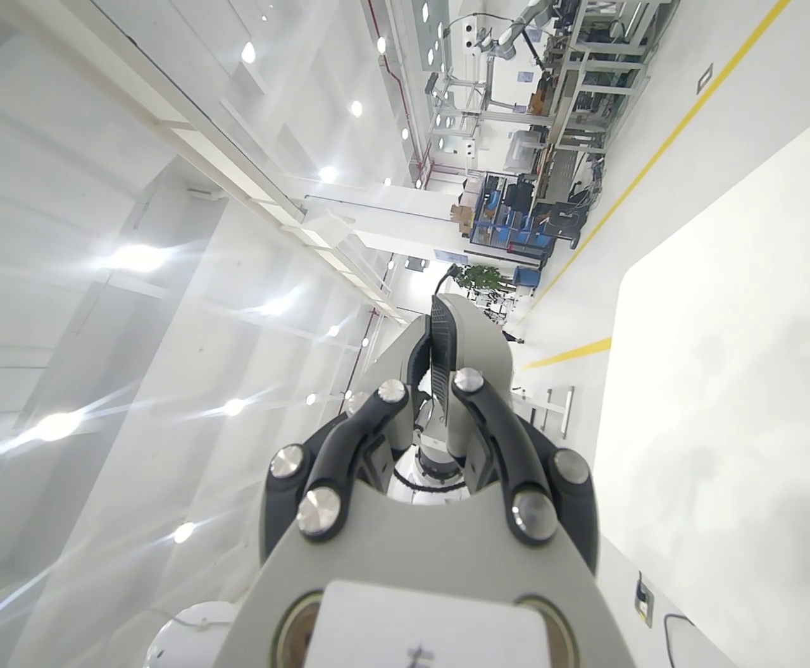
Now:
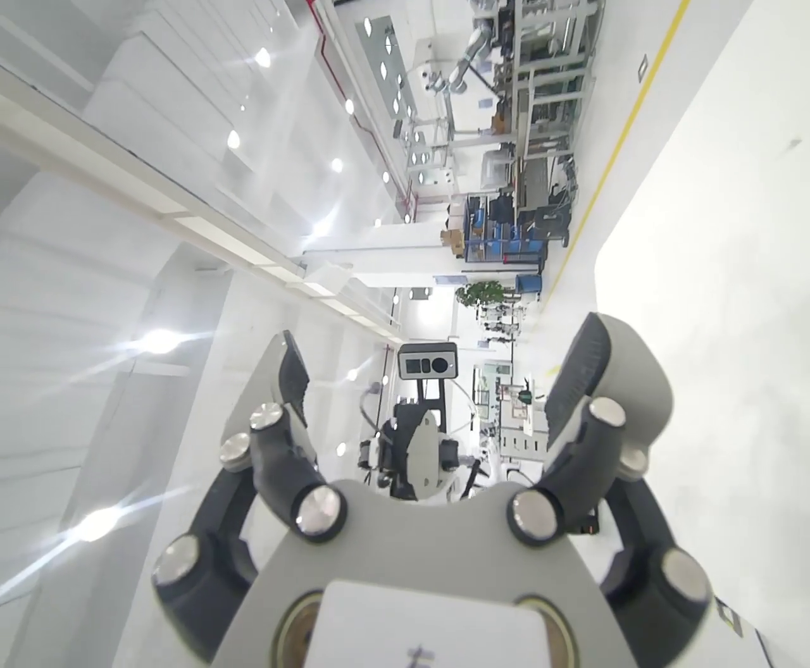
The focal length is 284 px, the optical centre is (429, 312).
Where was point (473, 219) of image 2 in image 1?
[486, 200]
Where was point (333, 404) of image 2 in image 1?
[310, 356]
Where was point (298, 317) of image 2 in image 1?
[289, 262]
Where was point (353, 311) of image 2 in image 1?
[347, 268]
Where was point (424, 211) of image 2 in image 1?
[437, 180]
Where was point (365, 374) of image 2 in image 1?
[346, 332]
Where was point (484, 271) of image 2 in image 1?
[486, 256]
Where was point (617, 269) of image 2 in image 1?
[652, 290]
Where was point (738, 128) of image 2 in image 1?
out of view
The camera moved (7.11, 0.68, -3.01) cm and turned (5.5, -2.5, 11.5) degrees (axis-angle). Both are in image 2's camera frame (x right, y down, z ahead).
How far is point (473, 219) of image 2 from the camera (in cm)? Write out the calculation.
Same point in image 1: (486, 200)
Lens distortion: small
Corrected for the turn = (486, 200) rotated by (-5.5, 2.5, -11.5) degrees = (476, 220)
Disparity in x = 476 − 473 = 3 px, too small to triangulate
Depth ≈ 500.4 cm
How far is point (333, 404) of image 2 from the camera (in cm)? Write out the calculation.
Same point in image 1: (310, 356)
Lens distortion: small
Corrected for the turn = (310, 356) rotated by (-5.5, 2.5, -11.5) degrees = (336, 405)
Disparity in x = 336 − 333 = 3 px, too small to triangulate
Depth ≈ 634.3 cm
